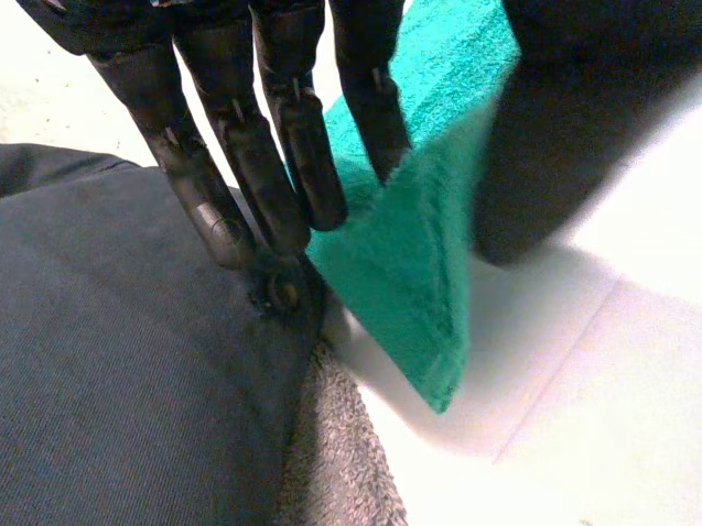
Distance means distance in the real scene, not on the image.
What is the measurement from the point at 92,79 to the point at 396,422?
1.821 ft

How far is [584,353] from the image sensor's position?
0.114 m

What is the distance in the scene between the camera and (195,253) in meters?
0.145

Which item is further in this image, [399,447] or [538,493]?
[399,447]

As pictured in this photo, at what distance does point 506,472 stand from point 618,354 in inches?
1.61

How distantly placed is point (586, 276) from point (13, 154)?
8.71 inches

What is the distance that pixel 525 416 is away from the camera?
4.49 inches

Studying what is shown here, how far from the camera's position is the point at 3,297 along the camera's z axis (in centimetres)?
11.5

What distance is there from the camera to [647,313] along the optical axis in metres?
0.108

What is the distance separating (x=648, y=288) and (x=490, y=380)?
1.90 inches

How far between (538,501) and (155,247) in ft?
0.432

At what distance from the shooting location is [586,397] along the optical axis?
0.346 feet

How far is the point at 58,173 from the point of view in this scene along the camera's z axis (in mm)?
185

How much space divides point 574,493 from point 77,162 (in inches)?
8.64

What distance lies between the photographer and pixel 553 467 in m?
0.103

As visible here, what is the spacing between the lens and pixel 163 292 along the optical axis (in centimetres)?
13.0

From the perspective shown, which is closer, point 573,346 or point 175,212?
point 573,346

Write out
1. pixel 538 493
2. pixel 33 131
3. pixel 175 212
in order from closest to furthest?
1. pixel 538 493
2. pixel 175 212
3. pixel 33 131

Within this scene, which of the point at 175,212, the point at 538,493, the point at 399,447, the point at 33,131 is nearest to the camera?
the point at 538,493

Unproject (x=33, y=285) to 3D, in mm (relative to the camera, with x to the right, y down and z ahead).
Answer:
(-88, 6, 119)

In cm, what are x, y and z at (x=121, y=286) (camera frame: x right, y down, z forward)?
(-6.8, 0.7, 12.7)

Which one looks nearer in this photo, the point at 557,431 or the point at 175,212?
the point at 557,431

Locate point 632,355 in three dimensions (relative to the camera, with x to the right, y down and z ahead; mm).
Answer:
(68, 23, 104)
